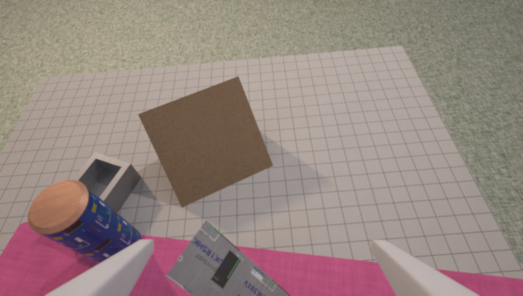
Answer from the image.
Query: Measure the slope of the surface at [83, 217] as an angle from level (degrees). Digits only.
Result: 89
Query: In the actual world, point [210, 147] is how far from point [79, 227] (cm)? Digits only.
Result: 18.1
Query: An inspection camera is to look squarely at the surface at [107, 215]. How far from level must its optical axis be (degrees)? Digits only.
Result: 0
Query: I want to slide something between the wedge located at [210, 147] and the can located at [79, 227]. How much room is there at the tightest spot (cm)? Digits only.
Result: 5.9
